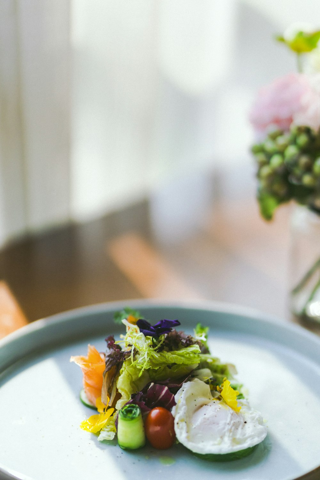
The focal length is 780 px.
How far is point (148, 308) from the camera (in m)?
0.742
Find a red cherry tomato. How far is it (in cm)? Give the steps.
Pixel: (160, 428)
Endpoints: (157, 406), (162, 449)
Span in the image = sqrt((162 - 157)^2 + (449 - 406)^2) = 43 px
True span ≈ 3.2 cm
Distance = focal length * true span / span in the image = 780 * 3.2 / 43 = 58.0 cm
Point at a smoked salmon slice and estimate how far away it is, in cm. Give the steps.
Pixel: (92, 372)
Endpoints: (89, 344), (94, 405)
Span in the image = sqrt((94 - 89)^2 + (405 - 344)^2) = 61 px
True span ≈ 4.9 cm
Distance = focal length * true span / span in the image = 780 * 4.9 / 61 = 62.7 cm
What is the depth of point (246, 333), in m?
0.729
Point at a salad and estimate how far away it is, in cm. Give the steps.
Pixel: (166, 392)
Endpoints: (74, 356), (266, 435)
Span in the image = sqrt((266 - 74)^2 + (435 - 356)^2) = 208 px
True span ≈ 16.0 cm
Distance = focal length * true span / span in the image = 780 * 16.0 / 208 = 60.0 cm
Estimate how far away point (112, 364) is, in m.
0.619
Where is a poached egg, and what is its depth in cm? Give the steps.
Pixel: (214, 421)
Endpoints: (173, 407), (263, 439)
Span in the image = sqrt((263 - 173)^2 + (439 - 407)^2) = 96 px
True span ≈ 7.0 cm
Distance = focal length * true span / span in the image = 780 * 7.0 / 96 = 56.9 cm
